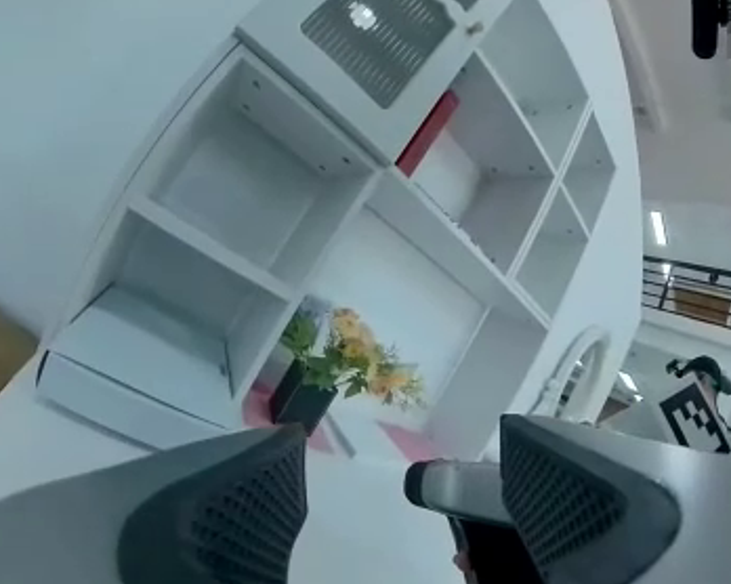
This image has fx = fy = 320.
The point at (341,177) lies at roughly 0.60 m from the camera.
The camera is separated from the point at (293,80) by 0.40 m.
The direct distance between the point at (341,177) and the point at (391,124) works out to 0.17 m.
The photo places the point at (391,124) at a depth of 0.47 m.
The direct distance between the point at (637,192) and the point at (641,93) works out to 3.99 m.
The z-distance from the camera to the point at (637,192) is 1.60 m.
